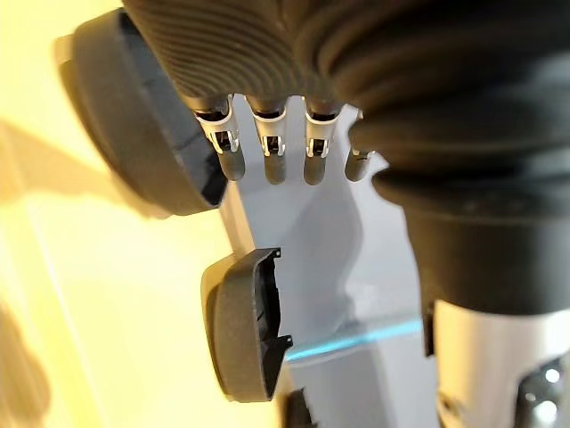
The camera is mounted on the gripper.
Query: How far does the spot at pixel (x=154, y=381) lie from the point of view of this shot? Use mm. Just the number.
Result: 162
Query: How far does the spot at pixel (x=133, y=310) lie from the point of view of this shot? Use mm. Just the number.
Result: 156
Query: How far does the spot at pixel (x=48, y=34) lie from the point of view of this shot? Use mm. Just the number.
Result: 138
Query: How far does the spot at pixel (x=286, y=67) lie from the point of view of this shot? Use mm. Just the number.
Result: 74
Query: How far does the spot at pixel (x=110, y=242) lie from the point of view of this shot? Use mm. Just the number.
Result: 149
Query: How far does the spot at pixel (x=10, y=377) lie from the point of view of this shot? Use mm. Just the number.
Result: 100
